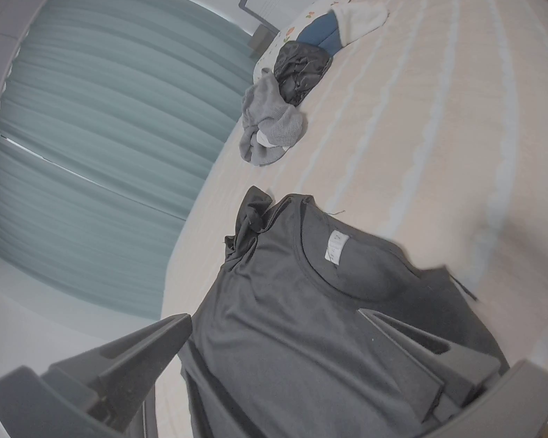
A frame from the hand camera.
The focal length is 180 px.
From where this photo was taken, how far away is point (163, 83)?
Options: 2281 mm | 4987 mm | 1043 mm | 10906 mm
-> 1043 mm
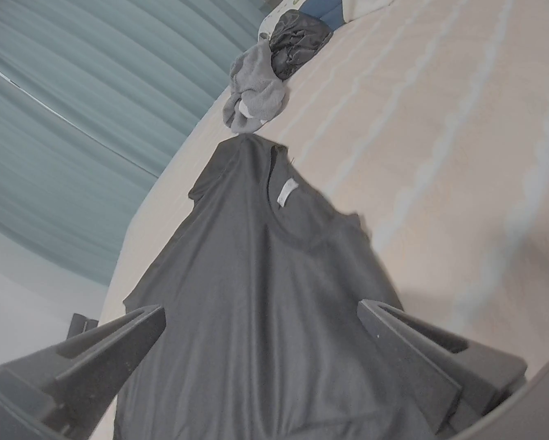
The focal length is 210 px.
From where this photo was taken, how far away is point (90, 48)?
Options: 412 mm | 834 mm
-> 834 mm
